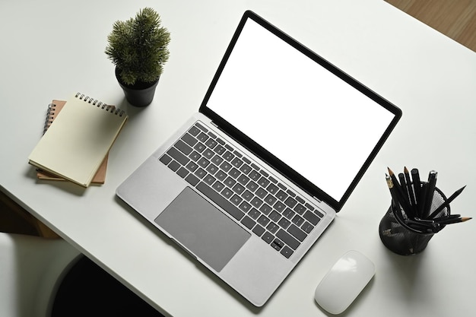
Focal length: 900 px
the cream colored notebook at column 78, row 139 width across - 0.09 m
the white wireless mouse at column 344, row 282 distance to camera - 1.22 m
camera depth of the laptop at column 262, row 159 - 1.32 m
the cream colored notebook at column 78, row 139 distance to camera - 1.31 m
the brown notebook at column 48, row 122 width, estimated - 0.11 m
